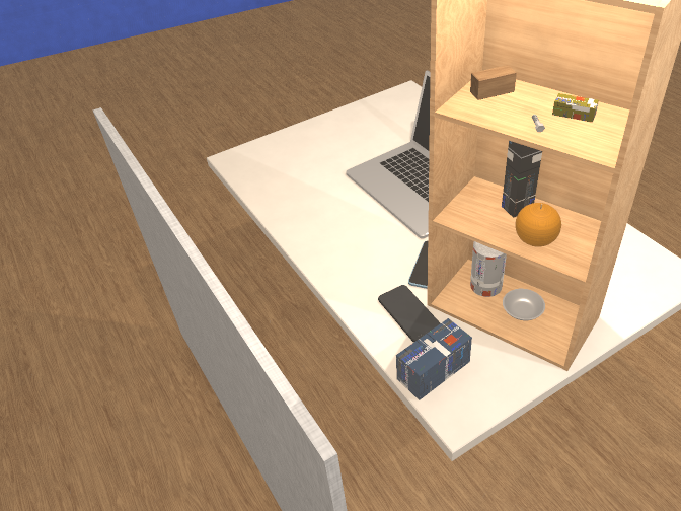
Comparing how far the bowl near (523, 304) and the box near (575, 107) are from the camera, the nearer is the box.
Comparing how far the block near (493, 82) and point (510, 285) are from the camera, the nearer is the block near (493, 82).
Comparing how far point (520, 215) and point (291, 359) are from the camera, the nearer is point (520, 215).
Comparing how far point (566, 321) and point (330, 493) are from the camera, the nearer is point (330, 493).
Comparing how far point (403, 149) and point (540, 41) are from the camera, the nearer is point (540, 41).
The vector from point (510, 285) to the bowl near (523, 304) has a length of 6.1 cm.
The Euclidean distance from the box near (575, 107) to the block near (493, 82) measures 13.5 cm.
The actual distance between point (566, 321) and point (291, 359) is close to 99.1 cm.
